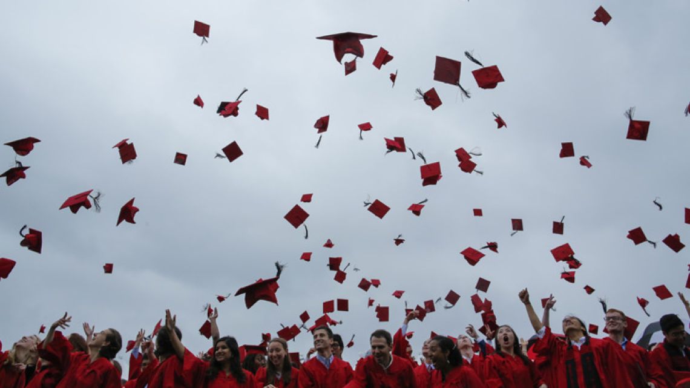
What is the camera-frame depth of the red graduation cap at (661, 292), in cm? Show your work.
Edges: (657, 285), (667, 299)
Actual size across the line of sight ~ 31.0 cm
Size in pixels = sqrt((667 - 657)**2 + (299 - 285)**2) = 17 px
Focal length ~ 520 px
Depth = focal length * actual size / size in pixels = 520 * 31.0 / 17 = 948.2 cm
